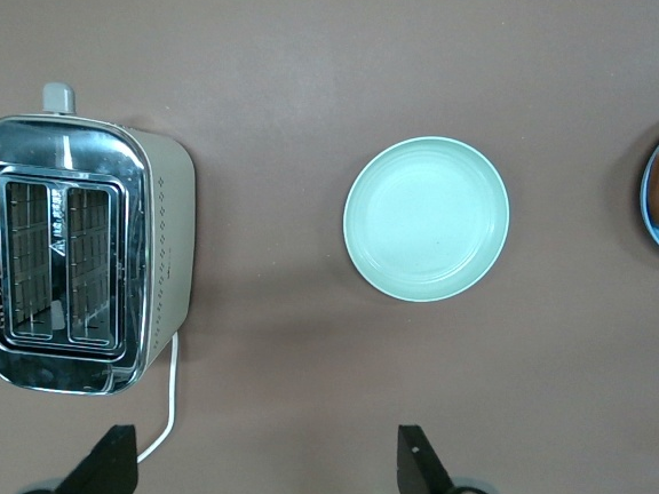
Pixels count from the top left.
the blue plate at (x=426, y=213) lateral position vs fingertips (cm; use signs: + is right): 16.9
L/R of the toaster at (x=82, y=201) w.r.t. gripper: left
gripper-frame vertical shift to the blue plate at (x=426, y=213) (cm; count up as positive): 9.4
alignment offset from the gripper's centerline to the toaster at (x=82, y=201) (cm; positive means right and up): [-17.7, 9.9]
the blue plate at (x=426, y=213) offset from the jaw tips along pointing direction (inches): 15.4
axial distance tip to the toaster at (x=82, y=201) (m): 0.230
